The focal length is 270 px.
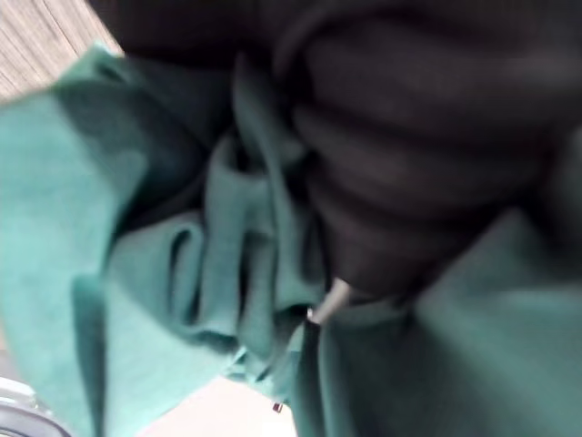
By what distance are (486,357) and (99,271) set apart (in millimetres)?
100

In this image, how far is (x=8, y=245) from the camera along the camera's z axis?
0.05 meters

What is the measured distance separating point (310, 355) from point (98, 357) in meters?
0.06

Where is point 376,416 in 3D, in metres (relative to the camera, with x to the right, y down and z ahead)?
(0.019, 0.047, 0.069)

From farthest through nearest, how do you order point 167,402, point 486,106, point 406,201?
1. point 167,402
2. point 406,201
3. point 486,106

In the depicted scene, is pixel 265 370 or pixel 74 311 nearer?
pixel 74 311

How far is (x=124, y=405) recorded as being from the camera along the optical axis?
0.261 feet

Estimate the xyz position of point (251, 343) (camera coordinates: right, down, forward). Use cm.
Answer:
(-1.5, 3.6, 8.5)

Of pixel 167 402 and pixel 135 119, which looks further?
pixel 167 402

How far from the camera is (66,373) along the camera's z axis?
0.07m

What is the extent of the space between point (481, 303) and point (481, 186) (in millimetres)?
35

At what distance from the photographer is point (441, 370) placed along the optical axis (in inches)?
2.85

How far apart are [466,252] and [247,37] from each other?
0.247ft

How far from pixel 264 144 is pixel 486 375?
0.271 feet

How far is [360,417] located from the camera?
0.07 metres

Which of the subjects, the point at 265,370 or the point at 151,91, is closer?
the point at 151,91

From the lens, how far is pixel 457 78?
0.05 metres

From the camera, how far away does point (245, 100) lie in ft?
0.21

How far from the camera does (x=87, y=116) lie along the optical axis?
64 mm

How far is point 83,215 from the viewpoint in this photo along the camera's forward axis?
0.07 m

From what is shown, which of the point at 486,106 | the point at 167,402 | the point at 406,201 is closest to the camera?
the point at 486,106

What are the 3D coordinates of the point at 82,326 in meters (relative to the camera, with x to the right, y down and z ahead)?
(-0.053, 0.024, 0.067)

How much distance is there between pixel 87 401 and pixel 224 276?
4.6 cm
